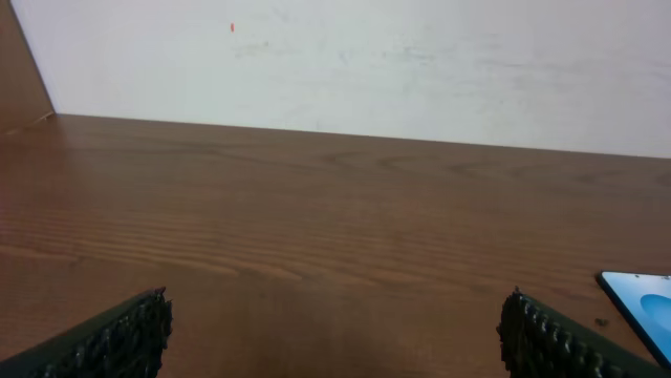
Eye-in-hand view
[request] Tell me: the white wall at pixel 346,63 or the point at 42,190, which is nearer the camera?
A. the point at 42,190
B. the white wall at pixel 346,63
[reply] A
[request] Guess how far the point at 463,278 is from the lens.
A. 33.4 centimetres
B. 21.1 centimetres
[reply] A
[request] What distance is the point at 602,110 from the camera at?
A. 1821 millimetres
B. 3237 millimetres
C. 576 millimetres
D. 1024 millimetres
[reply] C
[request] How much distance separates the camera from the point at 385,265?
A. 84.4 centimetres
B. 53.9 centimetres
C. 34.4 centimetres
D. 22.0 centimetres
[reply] C
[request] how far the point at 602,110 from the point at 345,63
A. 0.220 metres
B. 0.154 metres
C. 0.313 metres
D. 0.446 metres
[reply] D
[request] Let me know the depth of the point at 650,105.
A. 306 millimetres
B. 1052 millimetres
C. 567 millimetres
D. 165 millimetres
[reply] C
